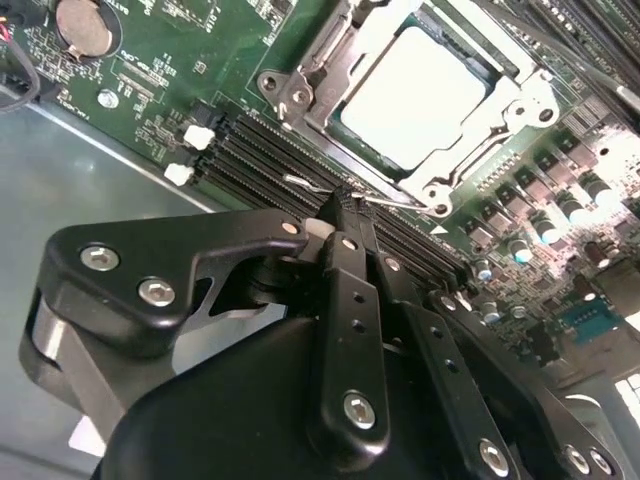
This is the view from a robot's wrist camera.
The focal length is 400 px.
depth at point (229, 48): 150 mm.
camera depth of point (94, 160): 167 mm.
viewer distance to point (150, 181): 177 mm.
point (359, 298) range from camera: 93 mm.
